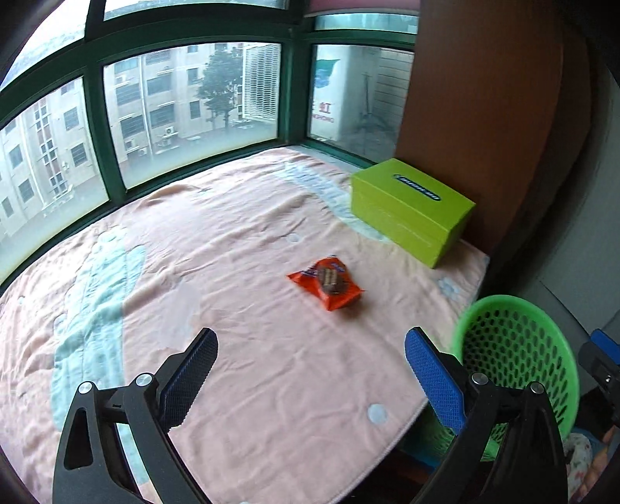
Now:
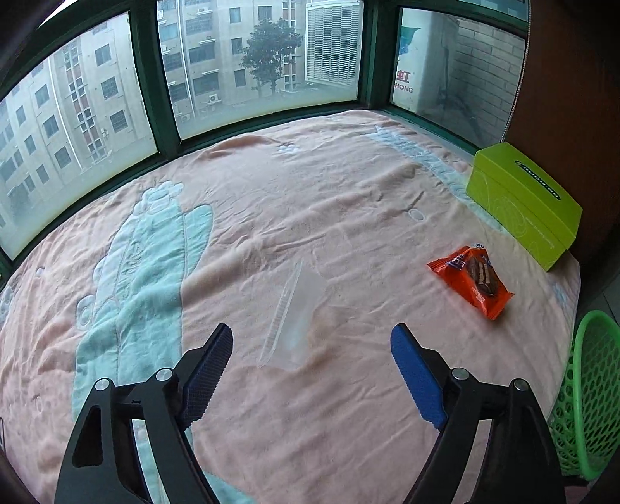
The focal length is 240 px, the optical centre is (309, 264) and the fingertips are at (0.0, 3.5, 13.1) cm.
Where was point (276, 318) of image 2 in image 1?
[177, 319]
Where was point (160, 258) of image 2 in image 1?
[110, 285]
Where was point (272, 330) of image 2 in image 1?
[174, 327]
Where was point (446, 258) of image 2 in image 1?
[305, 269]
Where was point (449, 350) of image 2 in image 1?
[299, 338]
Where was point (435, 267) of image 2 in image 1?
[293, 277]
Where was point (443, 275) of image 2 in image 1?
[299, 282]
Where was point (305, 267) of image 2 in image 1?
[198, 285]
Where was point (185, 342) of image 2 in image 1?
[124, 338]
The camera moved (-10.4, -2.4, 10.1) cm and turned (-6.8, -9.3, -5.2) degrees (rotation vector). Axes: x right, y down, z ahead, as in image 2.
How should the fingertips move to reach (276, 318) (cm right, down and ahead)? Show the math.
In image 1: (177, 319)
Lens distortion: too large to triangulate
Depth ≈ 21.3 cm
Right of the camera = (x − centre x) × depth ÷ focal length = (276 − 309) × 21.3 ÷ 240 = -2.9 cm
Down from the camera = (y − centre y) × depth ÷ focal length = (318 − 264) × 21.3 ÷ 240 = 4.8 cm
From the fingertips = (right, down, depth) − fingertips = (-2.9, 4.8, 21.3) − (0.0, 3.5, 13.1) = (-2.9, 1.3, 8.2) cm
Is that point where the fingertips would close? no
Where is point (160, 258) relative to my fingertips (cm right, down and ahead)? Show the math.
In image 1: (110, 285)
Lens distortion: too large to triangulate
Depth ≈ 25.7 cm
Right of the camera ≈ -18.6 cm
Down from the camera ≈ -0.7 cm
From the fingertips = (right, down, depth) − fingertips = (-18.6, -0.7, 25.7) − (0.0, 3.5, 13.1) = (-18.6, -4.2, 12.6) cm
Is that point where the fingertips would close? no
